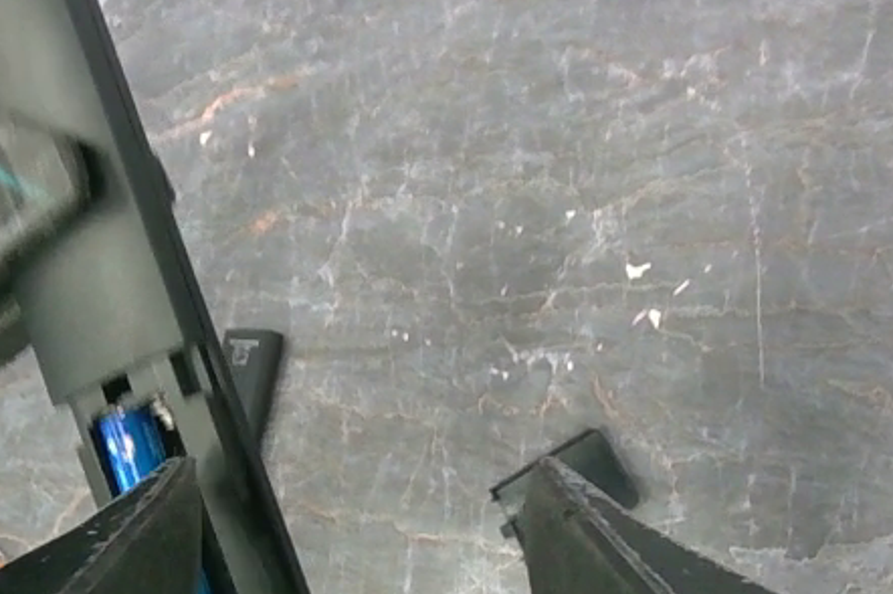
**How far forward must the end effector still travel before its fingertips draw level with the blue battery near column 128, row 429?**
14 millimeters

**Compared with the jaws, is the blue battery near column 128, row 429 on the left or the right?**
left

